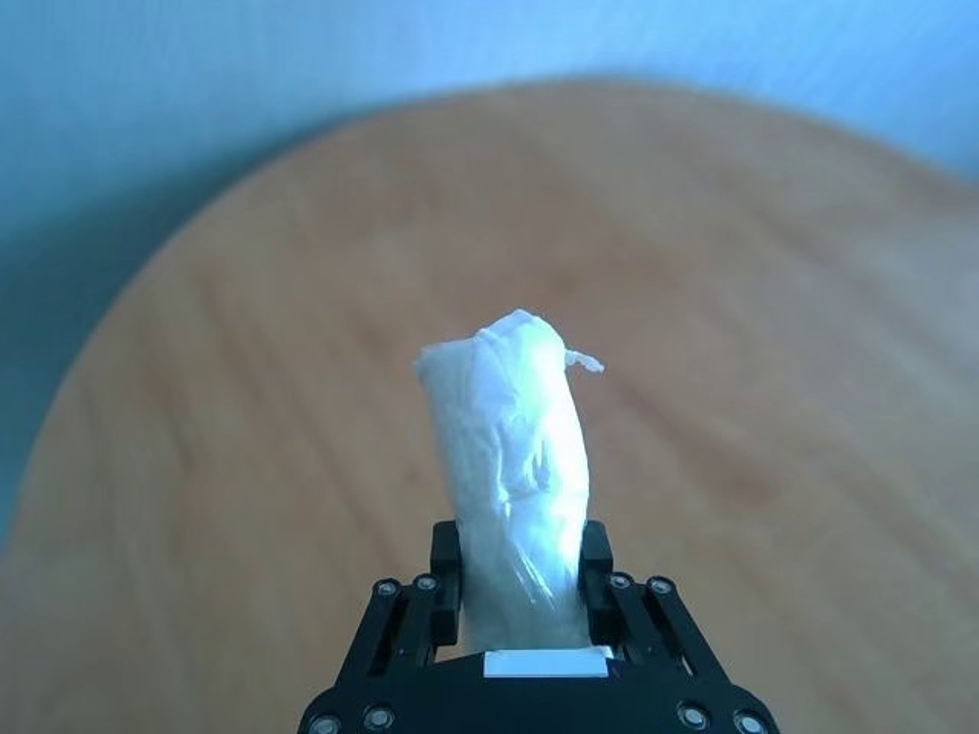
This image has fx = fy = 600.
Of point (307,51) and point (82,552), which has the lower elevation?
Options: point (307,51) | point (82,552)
point (82,552)
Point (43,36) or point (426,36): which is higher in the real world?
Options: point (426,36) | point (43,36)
point (43,36)
